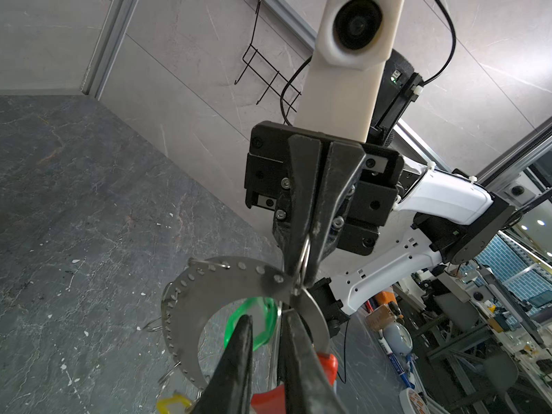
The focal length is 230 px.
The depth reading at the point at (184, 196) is 59.9 centimetres.
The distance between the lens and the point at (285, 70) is 60.2 centimetres.
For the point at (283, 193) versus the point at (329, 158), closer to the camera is the point at (329, 158).
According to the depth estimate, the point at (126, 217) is 44.2 centimetres from the camera.
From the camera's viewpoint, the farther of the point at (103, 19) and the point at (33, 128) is the point at (103, 19).
